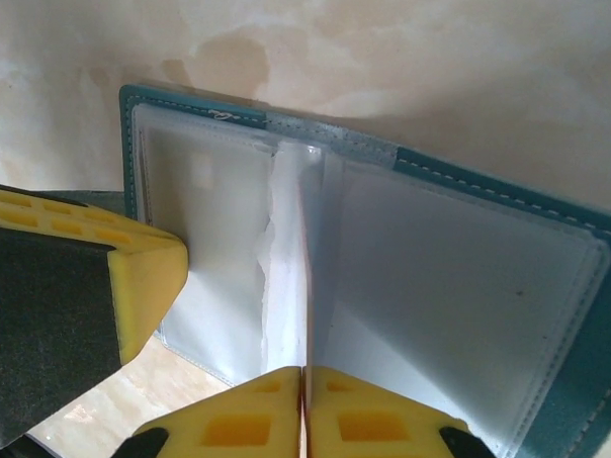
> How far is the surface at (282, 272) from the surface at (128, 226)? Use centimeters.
Approx. 5.3 centimeters.
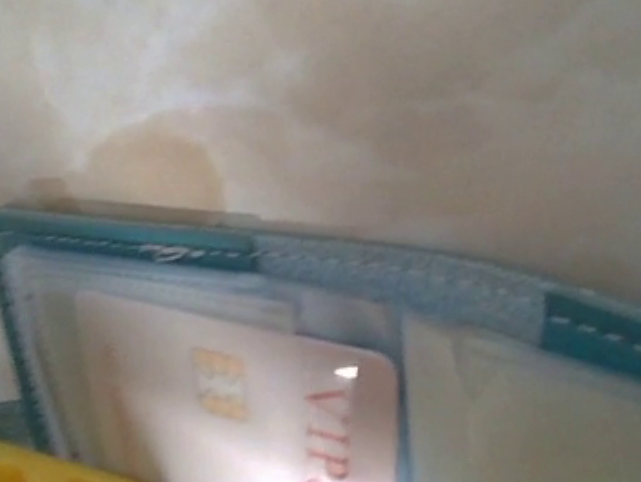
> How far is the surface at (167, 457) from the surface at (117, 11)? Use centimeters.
Approx. 6.9 centimeters.
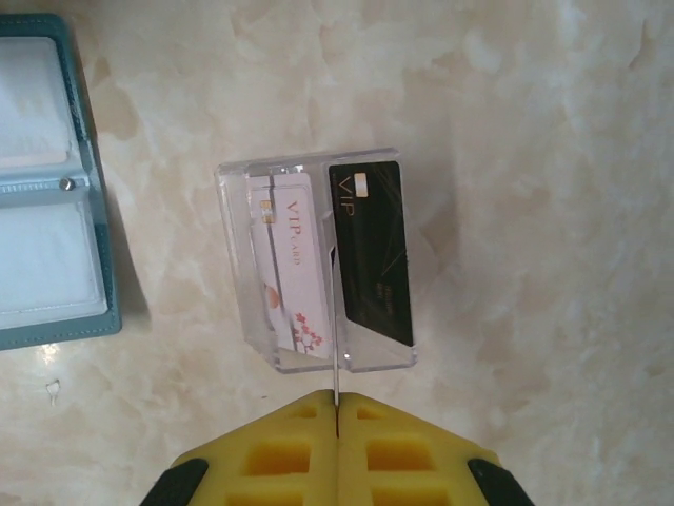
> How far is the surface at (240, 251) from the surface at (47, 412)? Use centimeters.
Approx. 14.6 centimeters.
